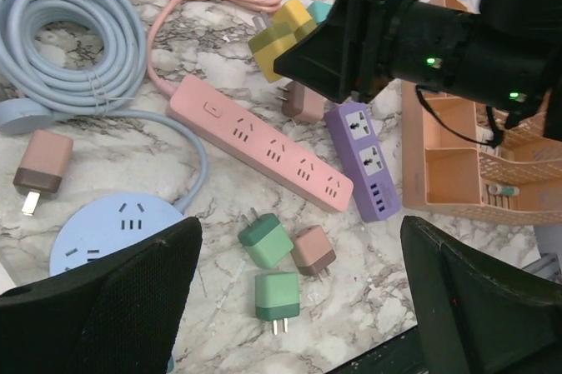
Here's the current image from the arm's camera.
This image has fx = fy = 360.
Question: Which has less clearance from the photo's bottom edge, the purple power strip or the yellow plug @ (x=274, y=40)?
Answer: The purple power strip.

Question: Is it wrong to say the purple power strip isn't to the left of the green plug @ (x=264, y=238)?
Answer: No.

Question: In Hebrew reading order, which of the green plug @ (x=264, y=238) or the purple power strip would be read last?
Answer: The green plug.

